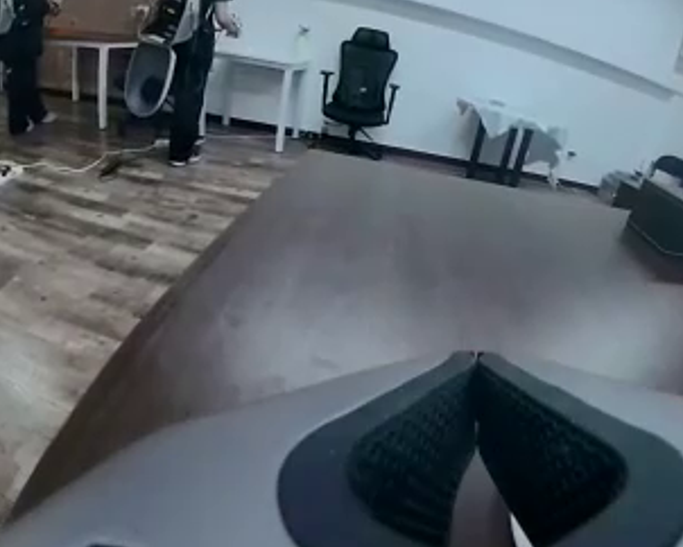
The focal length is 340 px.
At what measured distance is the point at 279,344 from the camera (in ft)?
0.918

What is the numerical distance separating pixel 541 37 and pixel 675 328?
353.6 cm

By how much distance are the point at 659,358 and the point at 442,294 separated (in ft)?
0.759

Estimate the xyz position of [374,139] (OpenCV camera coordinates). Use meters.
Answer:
(0.284, -1.375, 3.402)

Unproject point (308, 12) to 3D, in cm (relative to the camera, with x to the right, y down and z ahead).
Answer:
(-49.5, -241.1, 279.4)

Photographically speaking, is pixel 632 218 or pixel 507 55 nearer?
pixel 632 218

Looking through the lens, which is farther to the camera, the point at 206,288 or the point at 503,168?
the point at 503,168

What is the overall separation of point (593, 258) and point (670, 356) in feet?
0.642

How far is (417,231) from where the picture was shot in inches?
17.25

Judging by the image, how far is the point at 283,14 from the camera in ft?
9.336

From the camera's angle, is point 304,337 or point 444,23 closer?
point 304,337

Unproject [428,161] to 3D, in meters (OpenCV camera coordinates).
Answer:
(0.866, -1.156, 3.377)

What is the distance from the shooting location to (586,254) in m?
0.410

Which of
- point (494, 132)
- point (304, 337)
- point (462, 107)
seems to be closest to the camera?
point (304, 337)

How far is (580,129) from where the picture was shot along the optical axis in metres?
2.896

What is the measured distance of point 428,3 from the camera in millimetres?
2495

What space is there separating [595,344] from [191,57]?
9.156 feet

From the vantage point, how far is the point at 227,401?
0.238 m

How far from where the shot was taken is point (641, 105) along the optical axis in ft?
8.315

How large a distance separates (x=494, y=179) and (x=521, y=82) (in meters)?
1.092

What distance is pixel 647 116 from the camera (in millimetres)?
2585

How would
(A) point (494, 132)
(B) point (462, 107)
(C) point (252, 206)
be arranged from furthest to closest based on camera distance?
(B) point (462, 107), (A) point (494, 132), (C) point (252, 206)

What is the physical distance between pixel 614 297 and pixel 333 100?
10.268 feet
